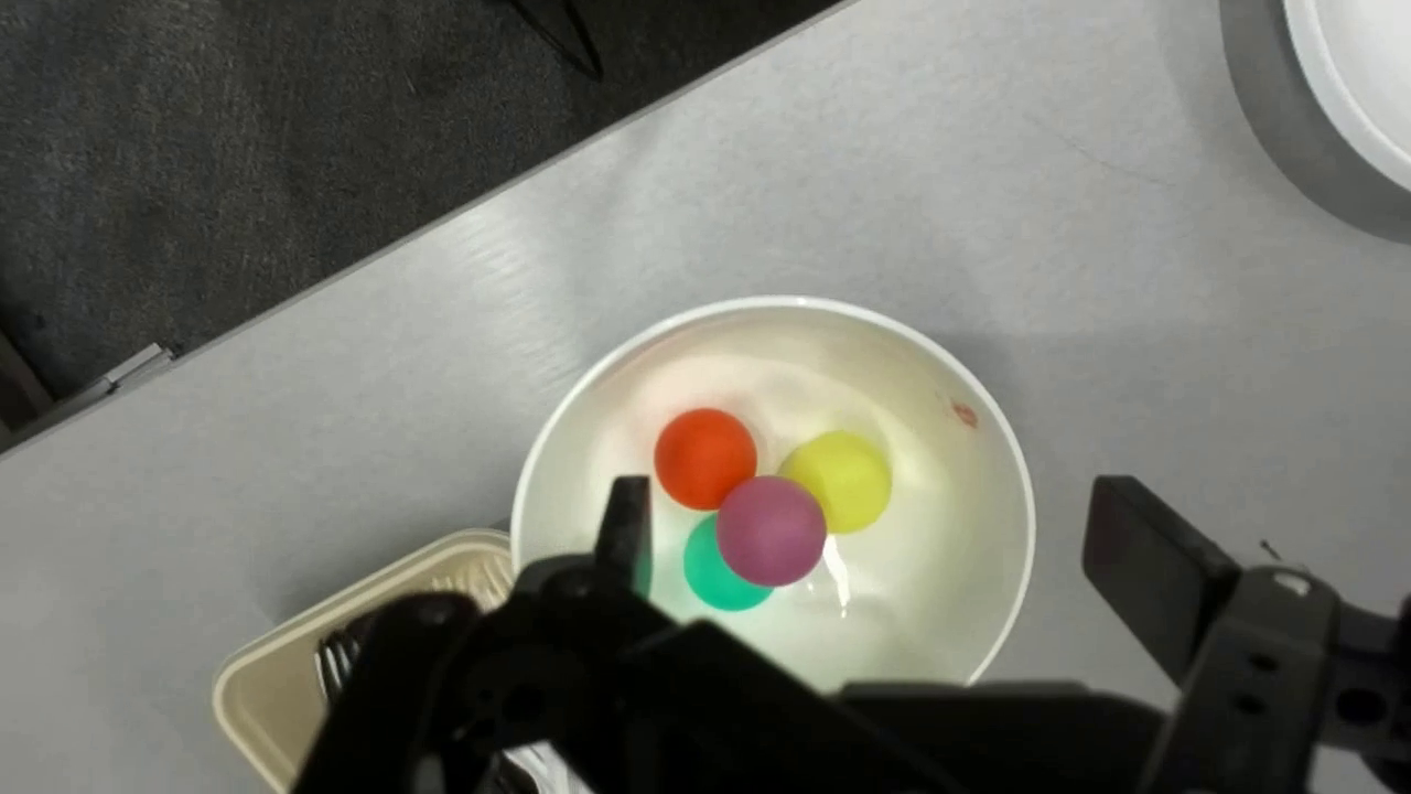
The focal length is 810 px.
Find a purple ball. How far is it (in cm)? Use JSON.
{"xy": [771, 530], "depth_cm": 29.0}
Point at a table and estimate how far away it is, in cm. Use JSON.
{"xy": [1101, 265], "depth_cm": 32.4}
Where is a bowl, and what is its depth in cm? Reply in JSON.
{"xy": [959, 528], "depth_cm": 31.0}
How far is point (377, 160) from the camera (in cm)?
108.8
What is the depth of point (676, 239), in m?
0.321
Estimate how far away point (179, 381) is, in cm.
33.9
